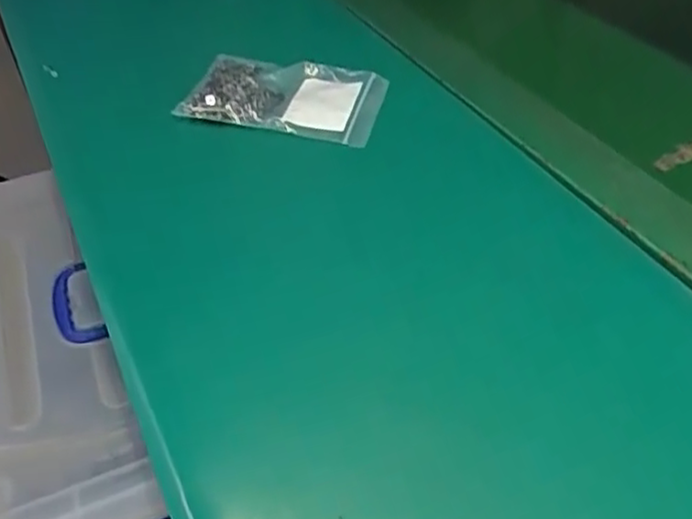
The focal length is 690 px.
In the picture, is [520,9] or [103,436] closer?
[103,436]

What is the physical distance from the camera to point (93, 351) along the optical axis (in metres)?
0.852

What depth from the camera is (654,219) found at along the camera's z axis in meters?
0.422

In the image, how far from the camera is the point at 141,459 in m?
0.708

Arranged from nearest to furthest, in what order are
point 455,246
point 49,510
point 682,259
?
point 682,259
point 455,246
point 49,510

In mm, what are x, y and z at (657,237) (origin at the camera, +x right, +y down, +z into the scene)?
(190, -13, 417)

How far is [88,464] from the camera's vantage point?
732mm

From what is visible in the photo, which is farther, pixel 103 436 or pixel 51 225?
pixel 51 225

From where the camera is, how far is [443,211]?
57.8 centimetres

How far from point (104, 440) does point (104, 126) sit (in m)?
0.409

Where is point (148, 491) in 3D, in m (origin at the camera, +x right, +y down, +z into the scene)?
(-0.201, 0.236, 0.703)

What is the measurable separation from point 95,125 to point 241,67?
1.266ft

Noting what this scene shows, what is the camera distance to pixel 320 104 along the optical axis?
1.748 feet

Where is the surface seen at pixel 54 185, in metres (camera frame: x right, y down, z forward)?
(-0.416, -0.105, 0.991)

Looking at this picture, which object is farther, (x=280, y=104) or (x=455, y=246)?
(x=455, y=246)

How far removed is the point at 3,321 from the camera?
100.7cm

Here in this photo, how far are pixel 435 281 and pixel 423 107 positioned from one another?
7.27 inches

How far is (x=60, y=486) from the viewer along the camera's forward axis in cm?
71.4

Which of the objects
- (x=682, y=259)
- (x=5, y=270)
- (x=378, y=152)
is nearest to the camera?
(x=682, y=259)

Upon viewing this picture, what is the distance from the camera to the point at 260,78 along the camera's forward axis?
565mm

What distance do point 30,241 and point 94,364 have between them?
0.335 m

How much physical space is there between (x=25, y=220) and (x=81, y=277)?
8.62 inches

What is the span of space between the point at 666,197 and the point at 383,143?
20.4cm
